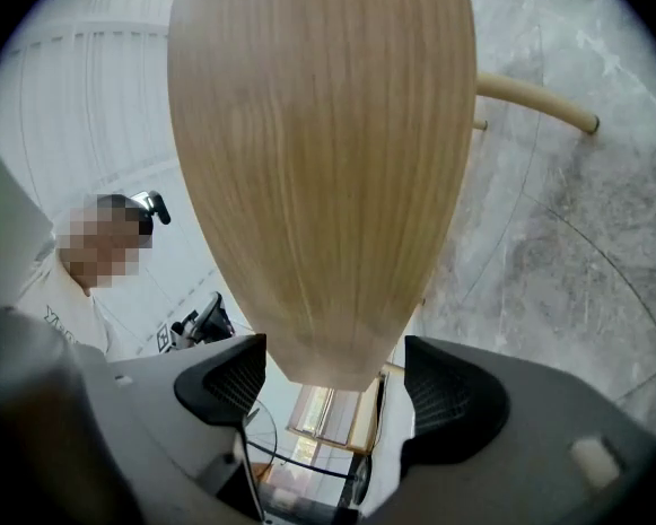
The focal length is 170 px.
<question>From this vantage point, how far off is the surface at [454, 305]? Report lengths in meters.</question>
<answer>I'd say 0.528m.</answer>
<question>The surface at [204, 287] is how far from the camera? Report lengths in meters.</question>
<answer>It's roughly 2.492m from the lens.</answer>
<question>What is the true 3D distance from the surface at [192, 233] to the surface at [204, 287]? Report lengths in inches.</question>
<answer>Straight line: 35.4in.</answer>
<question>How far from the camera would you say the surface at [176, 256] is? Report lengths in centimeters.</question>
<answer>Close to 201.2cm.</answer>
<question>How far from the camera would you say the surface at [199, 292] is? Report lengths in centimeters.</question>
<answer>Its depth is about 238.2cm.</answer>
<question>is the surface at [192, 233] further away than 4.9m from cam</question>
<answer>Nope.</answer>
